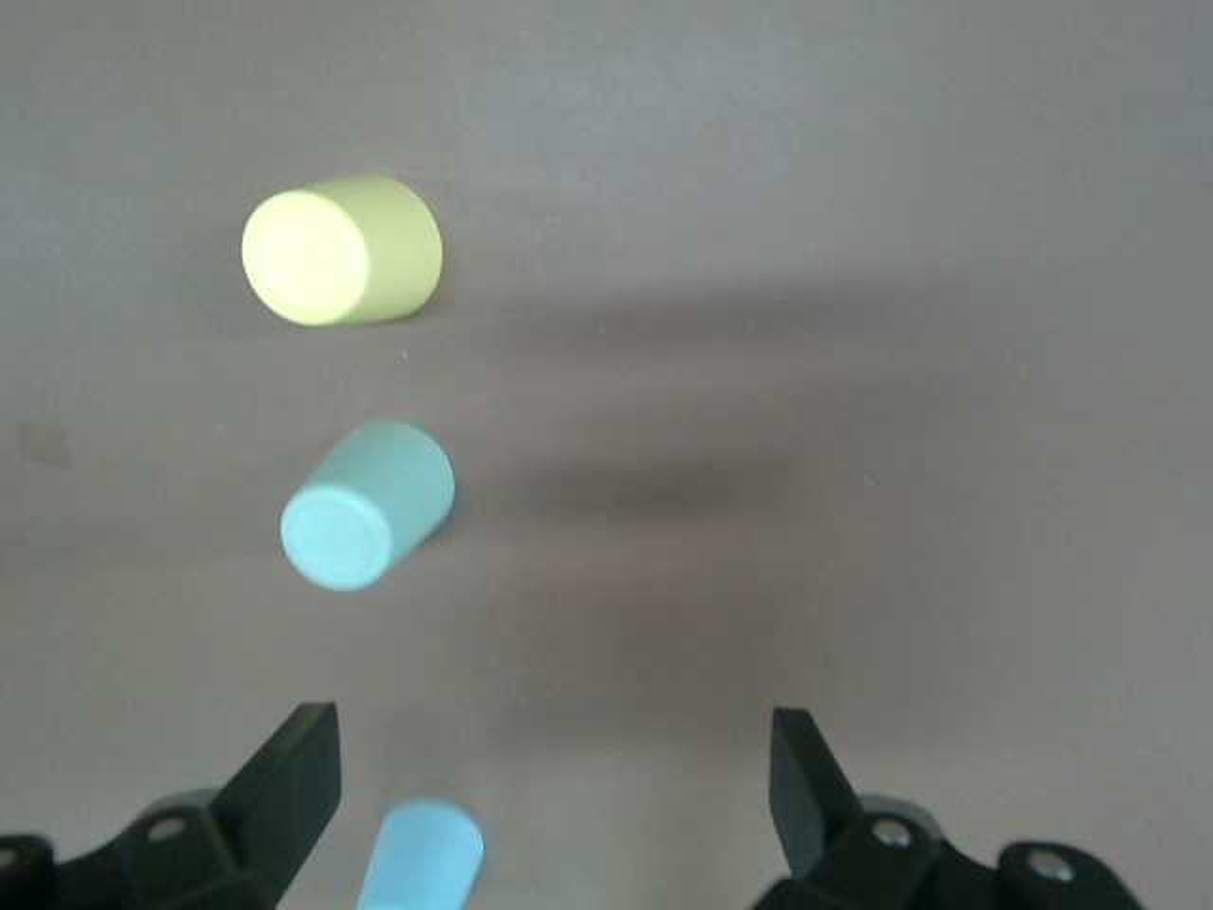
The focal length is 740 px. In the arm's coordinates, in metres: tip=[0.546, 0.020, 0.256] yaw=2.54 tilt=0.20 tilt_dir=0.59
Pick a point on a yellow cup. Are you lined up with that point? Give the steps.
Yellow cup: at (343, 253)
Where the gripper would land: (620, 426)
Gap right in the image ≈ -0.113 m
Gap up in the image ≈ 0.099 m
Image right, in the arm's axes = (cos(yaw), sin(yaw)) = (cos(2.54), sin(2.54)) = (-0.824, 0.566)
Image up, in the arm's axes = (-sin(yaw), cos(yaw)) = (-0.566, -0.824)
Move = gap right × image right + gap up × image up = -0.113 × (-0.824, 0.566) + 0.099 × (-0.566, -0.824) = (0.037, -0.146) m
Target = tip + move = (0.546, 0.020) + (0.037, -0.146) = (0.583, -0.126) m
Distance to move = √(0.037² + (-0.146)²) = 0.151 m
Lined up (within 0.02 m)? 0.151 ≥ 0.02, so no
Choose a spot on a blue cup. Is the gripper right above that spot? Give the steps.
Blue cup: at (421, 863)
Where the gripper would land: (620, 426)
Gap right in the image ≈ -0.128 m
Gap up in the image ≈ -0.281 m
Image right, in the arm's axes = (cos(yaw), sin(yaw)) = (cos(2.54), sin(2.54)) = (-0.824, 0.566)
Image up, in the arm's axes = (-sin(yaw), cos(yaw)) = (-0.566, -0.824)
Move = gap right × image right + gap up × image up = -0.128 × (-0.824, 0.566) + (-0.281) × (-0.566, -0.824) = (0.265, 0.159) m
Target = tip + move = (0.546, 0.020) + (0.265, 0.159) = (0.811, 0.179) m
Distance to move = √(0.265² + 0.159²) = 0.309 m
Lined up (within 0.02 m)? 0.309 ≥ 0.02, so no
